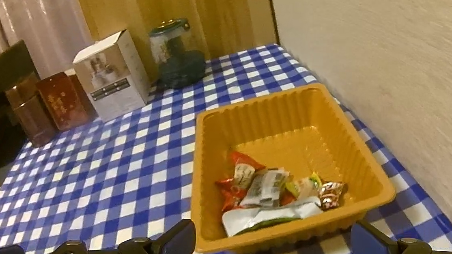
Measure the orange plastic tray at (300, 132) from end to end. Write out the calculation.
Physical size ≈ 21.1 cm
Opposite edges: (192, 190), (366, 147)
Apparent size = √((366 - 192)² + (190 - 147)²) = 179 px
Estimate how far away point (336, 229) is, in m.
0.341
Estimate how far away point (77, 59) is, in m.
0.601
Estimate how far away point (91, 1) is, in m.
0.623
